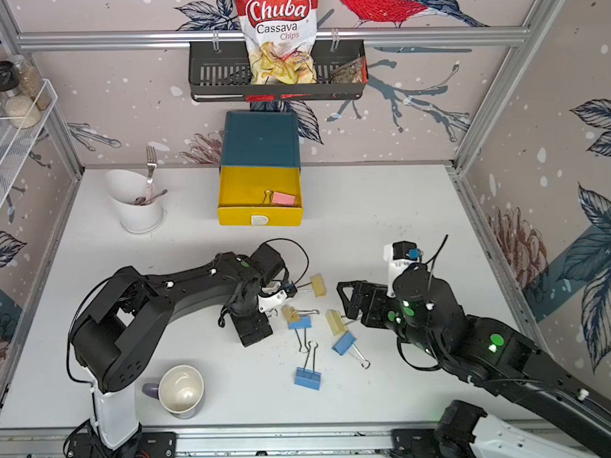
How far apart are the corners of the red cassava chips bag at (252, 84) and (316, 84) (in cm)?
14.2
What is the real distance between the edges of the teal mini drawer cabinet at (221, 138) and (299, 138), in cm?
19.3
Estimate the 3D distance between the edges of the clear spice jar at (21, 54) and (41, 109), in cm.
11.8
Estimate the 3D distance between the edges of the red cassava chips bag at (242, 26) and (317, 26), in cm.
16.0
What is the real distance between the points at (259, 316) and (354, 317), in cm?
22.0
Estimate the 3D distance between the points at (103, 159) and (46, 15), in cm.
45.2
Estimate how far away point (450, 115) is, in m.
1.181
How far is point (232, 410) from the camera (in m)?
0.804
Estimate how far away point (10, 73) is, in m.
0.792
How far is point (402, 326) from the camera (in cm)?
60.2
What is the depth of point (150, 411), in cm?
77.9
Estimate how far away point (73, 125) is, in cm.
116.8
